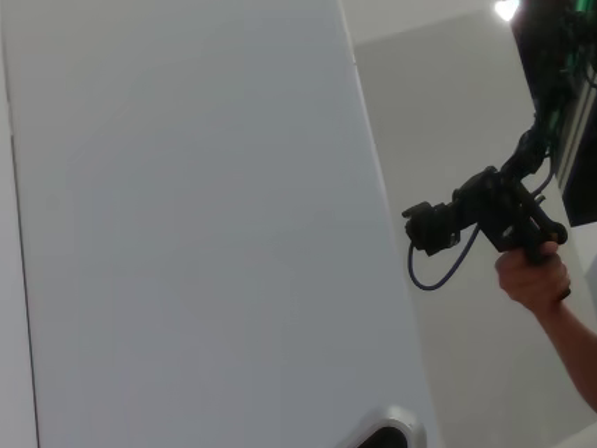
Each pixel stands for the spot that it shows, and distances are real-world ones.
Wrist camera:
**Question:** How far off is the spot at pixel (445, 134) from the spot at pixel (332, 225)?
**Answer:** About 124.7 centimetres

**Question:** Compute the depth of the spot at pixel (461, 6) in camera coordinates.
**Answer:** About 212.8 centimetres

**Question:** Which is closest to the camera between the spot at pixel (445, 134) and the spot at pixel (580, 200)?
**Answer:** The spot at pixel (445, 134)

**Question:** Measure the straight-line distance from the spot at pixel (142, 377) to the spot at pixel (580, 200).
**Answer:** About 546.0 centimetres

